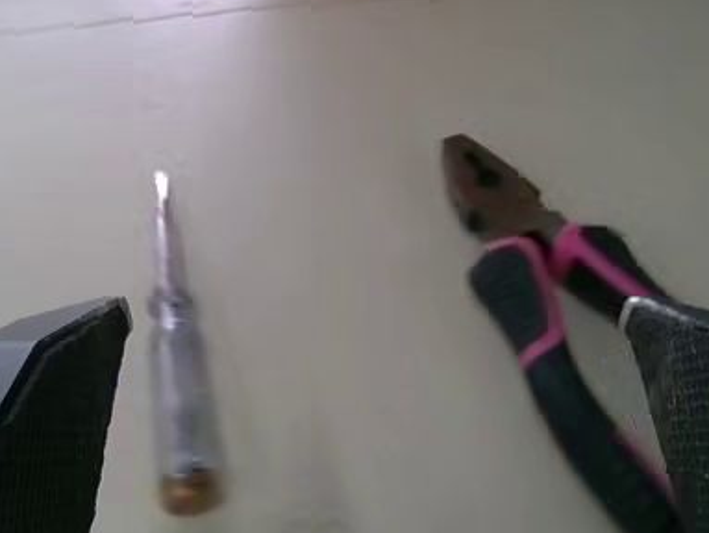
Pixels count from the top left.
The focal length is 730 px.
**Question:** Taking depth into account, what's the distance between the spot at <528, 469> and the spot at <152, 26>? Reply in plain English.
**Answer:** Measured in 3D, the distance from the spot at <528, 469> to the spot at <152, 26> is 27.5 cm.

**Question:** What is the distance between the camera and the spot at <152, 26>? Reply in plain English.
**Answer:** The depth of the spot at <152, 26> is 34.6 cm.

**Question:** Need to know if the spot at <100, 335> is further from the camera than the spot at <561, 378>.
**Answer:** No

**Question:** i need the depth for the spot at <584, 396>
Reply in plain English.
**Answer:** From the viewpoint of this photo, the spot at <584, 396> is 18.6 cm away.

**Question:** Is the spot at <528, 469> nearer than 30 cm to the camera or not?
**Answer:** Yes

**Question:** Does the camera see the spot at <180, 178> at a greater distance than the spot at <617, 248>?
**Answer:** Yes

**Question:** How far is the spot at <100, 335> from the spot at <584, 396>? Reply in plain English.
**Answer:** The distance of the spot at <100, 335> from the spot at <584, 396> is about 13.4 cm.

